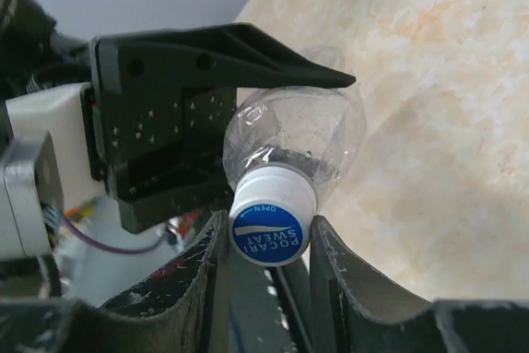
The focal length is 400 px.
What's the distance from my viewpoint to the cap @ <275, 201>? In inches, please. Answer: 5.1 in
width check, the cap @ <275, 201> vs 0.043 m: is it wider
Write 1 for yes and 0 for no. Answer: 0
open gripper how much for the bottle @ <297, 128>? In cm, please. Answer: 5.2 cm
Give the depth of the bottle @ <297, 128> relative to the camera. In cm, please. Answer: 17.8 cm
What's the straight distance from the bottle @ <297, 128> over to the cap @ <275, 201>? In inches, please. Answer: 2.2 in
